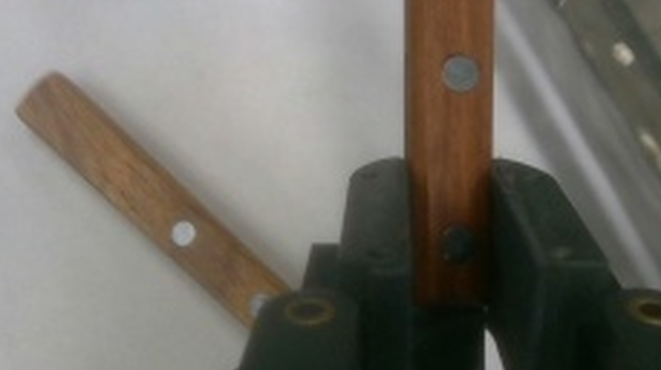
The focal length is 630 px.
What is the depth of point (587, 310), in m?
0.069
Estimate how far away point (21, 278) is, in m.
0.163
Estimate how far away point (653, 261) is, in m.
0.155
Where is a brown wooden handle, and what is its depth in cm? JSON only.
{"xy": [59, 111], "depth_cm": 16.2}
